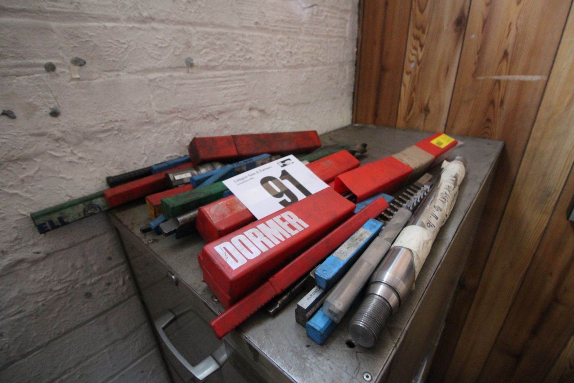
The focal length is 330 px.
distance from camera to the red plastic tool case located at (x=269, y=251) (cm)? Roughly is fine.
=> 49 centimetres
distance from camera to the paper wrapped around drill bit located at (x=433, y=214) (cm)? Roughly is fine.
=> 60 centimetres
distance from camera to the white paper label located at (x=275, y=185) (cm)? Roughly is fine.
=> 68 centimetres
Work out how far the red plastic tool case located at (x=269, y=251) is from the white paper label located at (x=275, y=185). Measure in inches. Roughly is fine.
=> 9 inches
